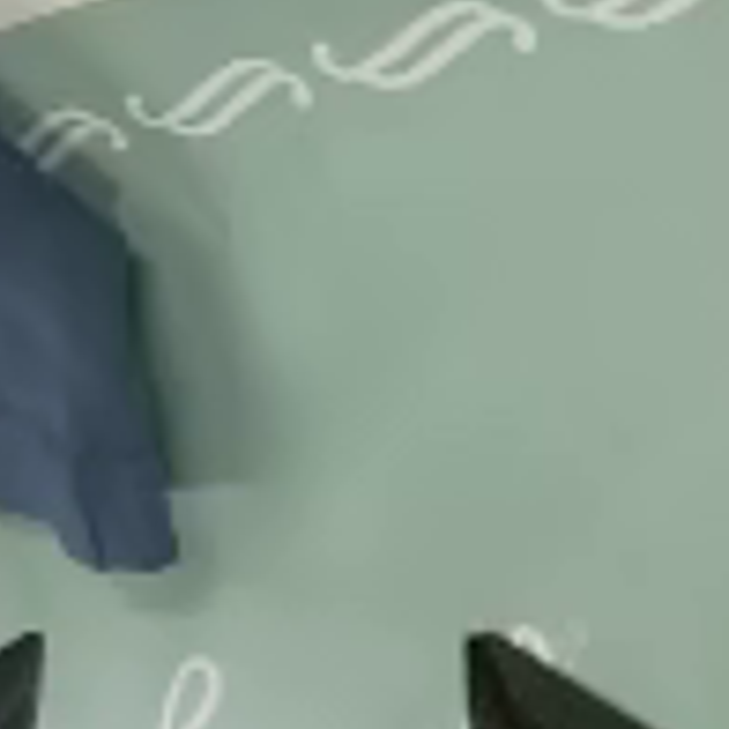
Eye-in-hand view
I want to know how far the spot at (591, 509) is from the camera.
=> roughly 26.0 centimeters
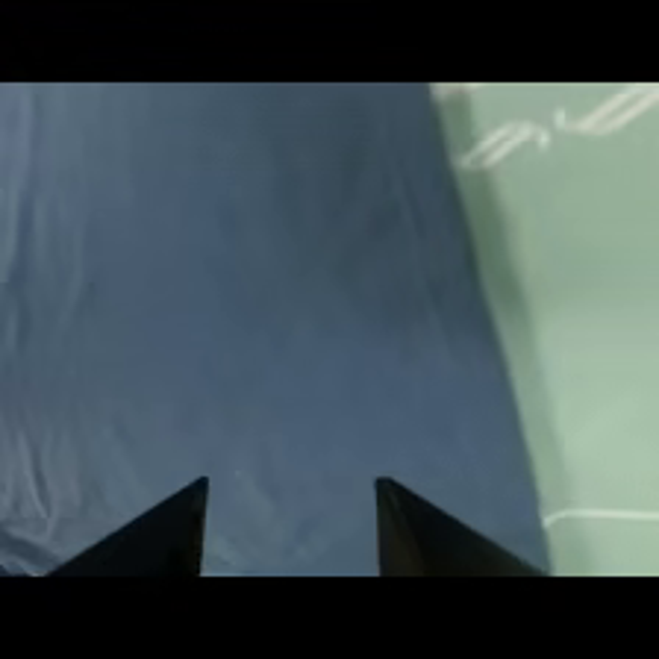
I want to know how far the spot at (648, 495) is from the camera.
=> roughly 19.7 centimeters
